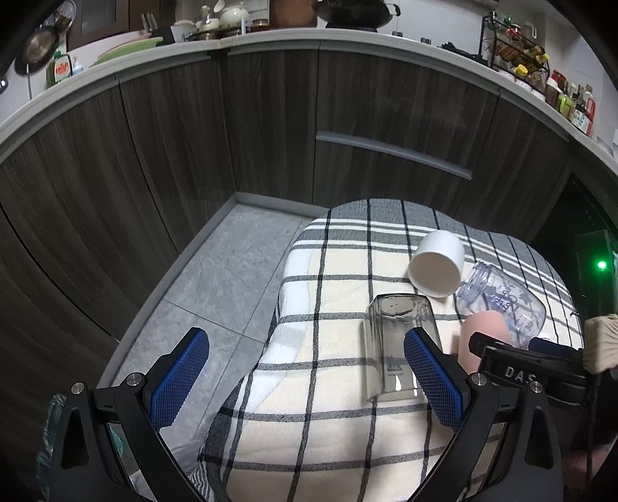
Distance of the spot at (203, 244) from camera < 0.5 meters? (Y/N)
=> N.
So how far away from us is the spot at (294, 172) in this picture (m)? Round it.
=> 0.93
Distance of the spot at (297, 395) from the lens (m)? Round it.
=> 0.20
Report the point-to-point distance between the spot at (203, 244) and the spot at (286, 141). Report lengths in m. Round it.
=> 0.58
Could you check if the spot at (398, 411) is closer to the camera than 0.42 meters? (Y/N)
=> Y.
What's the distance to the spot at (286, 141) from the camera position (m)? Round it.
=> 0.84
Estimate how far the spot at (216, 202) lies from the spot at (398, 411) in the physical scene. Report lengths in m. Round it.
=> 1.02
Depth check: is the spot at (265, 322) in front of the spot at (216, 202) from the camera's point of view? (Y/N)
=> Y.
